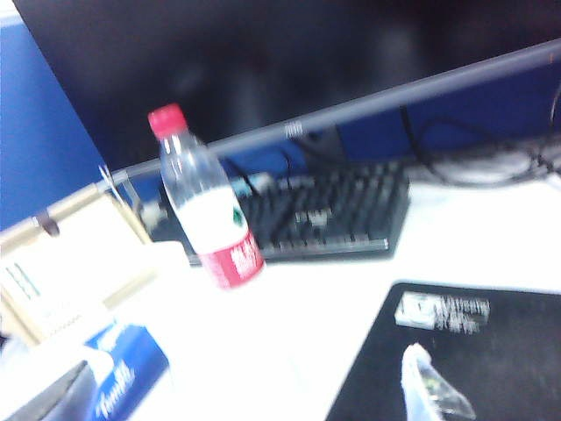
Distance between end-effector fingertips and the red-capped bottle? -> Roughly 305 mm.
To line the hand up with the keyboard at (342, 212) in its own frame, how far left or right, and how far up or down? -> 69 mm right, 168 mm down.
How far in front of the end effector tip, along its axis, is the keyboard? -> Roughly 339 mm.
